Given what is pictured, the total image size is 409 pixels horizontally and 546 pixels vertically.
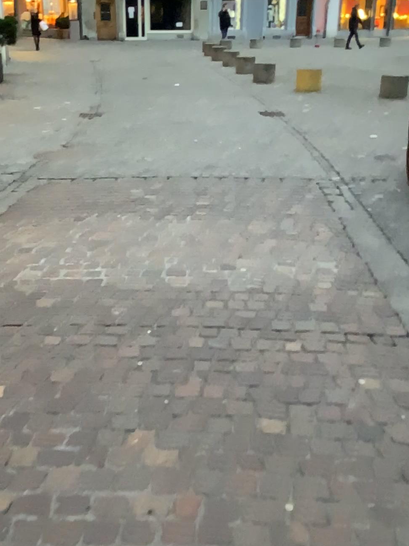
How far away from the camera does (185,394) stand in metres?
2.52

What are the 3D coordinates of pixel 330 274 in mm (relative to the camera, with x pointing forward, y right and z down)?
(3871, 724, 10)

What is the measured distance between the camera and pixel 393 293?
3.65m

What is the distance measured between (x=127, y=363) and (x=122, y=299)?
0.70 metres

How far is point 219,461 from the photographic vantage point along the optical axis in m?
2.13

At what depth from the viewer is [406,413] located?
2.48 meters

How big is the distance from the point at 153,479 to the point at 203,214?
3.15m

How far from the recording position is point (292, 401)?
8.28 ft

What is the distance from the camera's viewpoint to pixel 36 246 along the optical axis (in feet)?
14.0

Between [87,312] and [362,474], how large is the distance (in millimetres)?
1620

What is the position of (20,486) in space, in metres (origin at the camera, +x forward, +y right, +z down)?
(1.98, -0.56, 0.65)

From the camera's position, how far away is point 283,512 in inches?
75.4

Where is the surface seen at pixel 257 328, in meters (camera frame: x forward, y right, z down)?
(3.13, 0.25, 0.26)

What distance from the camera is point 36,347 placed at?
2.88 meters

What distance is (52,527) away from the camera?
1813mm
